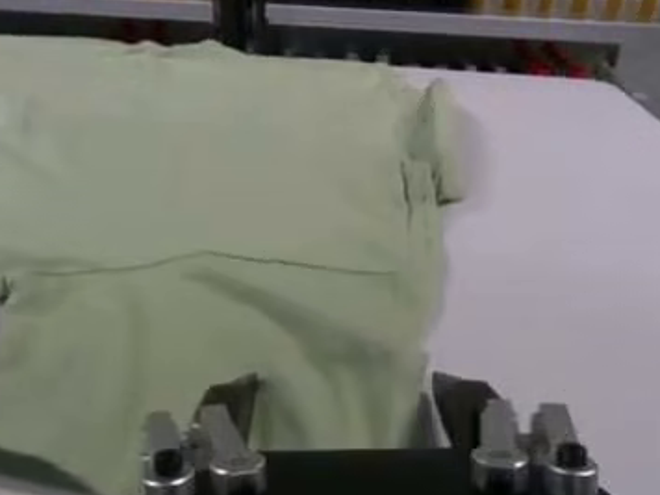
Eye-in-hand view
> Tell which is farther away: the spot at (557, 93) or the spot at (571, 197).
The spot at (557, 93)
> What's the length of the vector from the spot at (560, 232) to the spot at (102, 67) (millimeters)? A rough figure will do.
Roughly 444 mm
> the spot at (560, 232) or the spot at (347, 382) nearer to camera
The spot at (347, 382)
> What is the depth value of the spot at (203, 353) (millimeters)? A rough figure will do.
Roughly 251 mm
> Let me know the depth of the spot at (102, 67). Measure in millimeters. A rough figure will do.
Roughly 585 mm
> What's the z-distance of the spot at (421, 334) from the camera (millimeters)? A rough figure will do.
Roughly 279 mm
